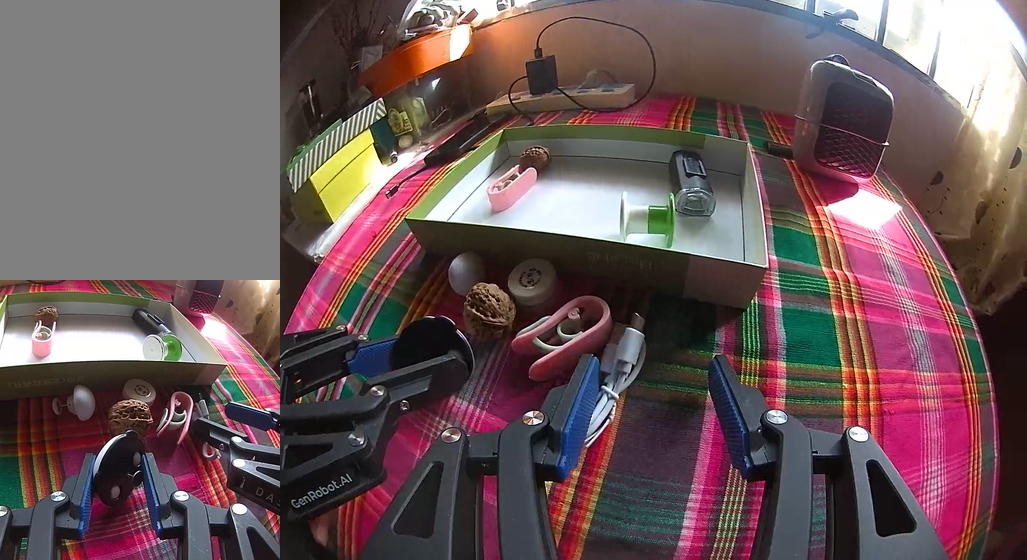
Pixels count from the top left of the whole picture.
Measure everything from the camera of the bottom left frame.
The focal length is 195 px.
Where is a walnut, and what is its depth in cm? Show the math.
Position in the image: (130, 416)
Edges: (107, 416), (153, 421)
Apparent size = sqrt((153 - 107)^2 + (421 - 416)^2) = 46 px
Real size ≈ 3.1 cm
Distance = focal length * real size / apparent size = 195 * 3.1 / 46 = 13.1 cm
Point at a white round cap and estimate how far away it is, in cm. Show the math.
Position in the image: (139, 391)
Edges: (123, 386), (156, 395)
Apparent size = sqrt((156 - 123)^2 + (395 - 386)^2) = 34 px
Real size ≈ 2.7 cm
Distance = focal length * real size / apparent size = 195 * 2.7 / 34 = 15.5 cm
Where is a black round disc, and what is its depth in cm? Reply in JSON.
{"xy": [118, 474], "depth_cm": 10.5}
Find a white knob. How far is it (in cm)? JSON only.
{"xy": [83, 402], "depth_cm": 13.0}
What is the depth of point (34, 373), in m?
0.126
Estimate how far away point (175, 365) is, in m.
0.166
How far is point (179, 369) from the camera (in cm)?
17.2
